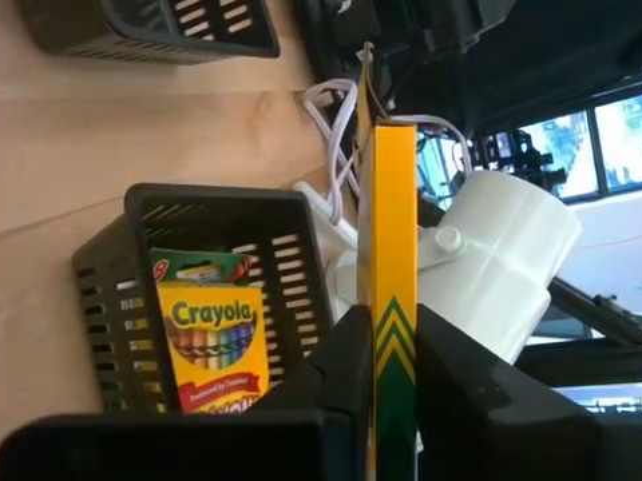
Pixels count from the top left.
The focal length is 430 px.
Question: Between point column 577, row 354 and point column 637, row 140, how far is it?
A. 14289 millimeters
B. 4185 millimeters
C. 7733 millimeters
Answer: B

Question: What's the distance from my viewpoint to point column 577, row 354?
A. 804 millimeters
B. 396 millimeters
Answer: B

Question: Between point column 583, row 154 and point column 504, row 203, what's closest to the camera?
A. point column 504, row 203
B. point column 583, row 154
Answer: A

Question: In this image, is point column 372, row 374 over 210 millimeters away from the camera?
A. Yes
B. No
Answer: B

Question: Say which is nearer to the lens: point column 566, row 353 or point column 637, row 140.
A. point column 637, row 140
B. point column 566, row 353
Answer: B

